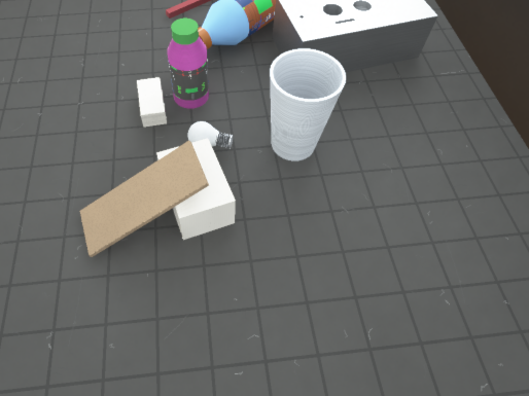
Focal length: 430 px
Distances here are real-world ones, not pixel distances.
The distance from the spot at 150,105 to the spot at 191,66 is 2.9 inches.
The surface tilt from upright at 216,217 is 0°.
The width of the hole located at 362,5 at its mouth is 1.0 inches.
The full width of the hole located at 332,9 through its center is 1.0 inches.
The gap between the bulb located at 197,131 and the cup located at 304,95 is 1.8 inches.
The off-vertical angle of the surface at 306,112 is 6°.
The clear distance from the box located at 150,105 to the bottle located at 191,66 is 0.5 inches.
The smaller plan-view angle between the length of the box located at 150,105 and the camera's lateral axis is 76°.
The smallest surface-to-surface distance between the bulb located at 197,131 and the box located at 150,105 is 1.5 inches.
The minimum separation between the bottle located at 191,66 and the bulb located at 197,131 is 1.7 inches.
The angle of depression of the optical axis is 59°.
